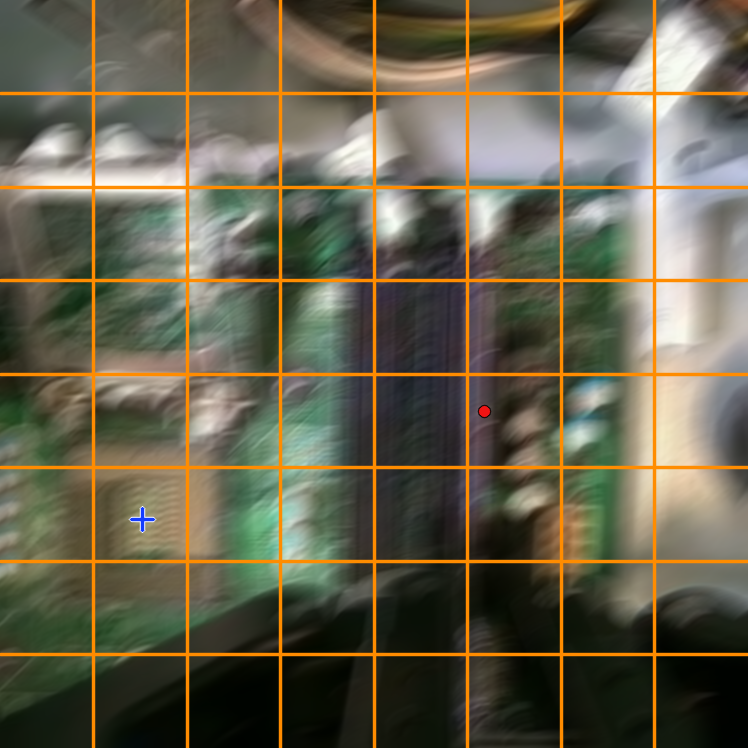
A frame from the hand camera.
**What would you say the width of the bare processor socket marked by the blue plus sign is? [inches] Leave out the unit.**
1.6

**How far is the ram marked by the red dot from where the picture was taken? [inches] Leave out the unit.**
6.4

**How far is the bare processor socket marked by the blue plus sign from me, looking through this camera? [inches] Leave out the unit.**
7.3

